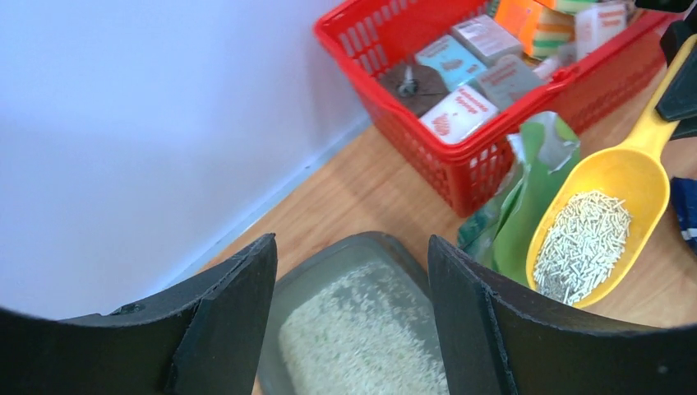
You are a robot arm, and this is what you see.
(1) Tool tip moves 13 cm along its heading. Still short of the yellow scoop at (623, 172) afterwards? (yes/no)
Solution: no
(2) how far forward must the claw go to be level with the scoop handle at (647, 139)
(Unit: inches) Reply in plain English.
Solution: The axial distance from the jaws to the scoop handle at (647, 139) is 4.1 in.
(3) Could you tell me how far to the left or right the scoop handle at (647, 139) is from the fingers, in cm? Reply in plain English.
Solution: With respect to the gripper tips, the lateral displacement of the scoop handle at (647, 139) is 20.2 cm to the right.
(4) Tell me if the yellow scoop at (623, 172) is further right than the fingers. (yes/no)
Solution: yes
